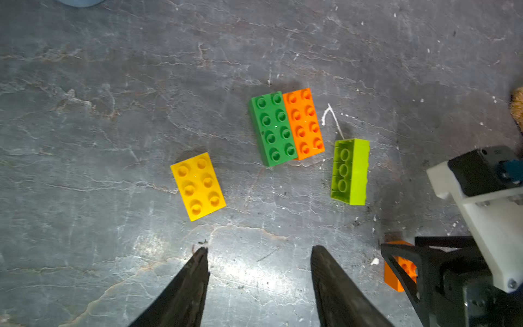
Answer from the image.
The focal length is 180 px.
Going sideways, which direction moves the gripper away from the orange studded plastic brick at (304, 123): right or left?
Left.

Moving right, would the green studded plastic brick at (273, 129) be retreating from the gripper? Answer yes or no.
Yes.

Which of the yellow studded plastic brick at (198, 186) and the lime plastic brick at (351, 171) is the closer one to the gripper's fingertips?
The yellow studded plastic brick.

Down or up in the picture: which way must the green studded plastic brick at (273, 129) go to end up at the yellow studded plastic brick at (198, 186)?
Down.

